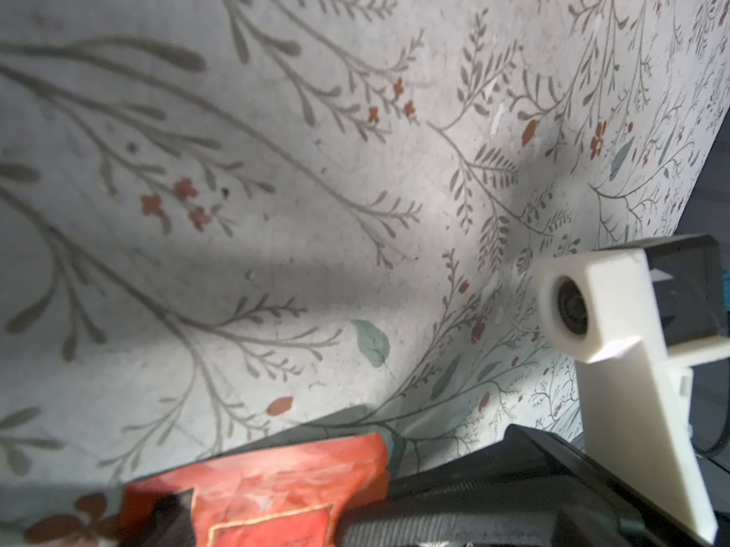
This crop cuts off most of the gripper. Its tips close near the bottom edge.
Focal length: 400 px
sideways move needed to align with the red tea bag at (271, 498)?
[1] right by 0.028 m [2] left by 0.028 m
[2]
Forward distance along the tool axis, fingertips to the red tea bag at (271, 498)?
[1] 0.016 m [2] 0.033 m
[1]
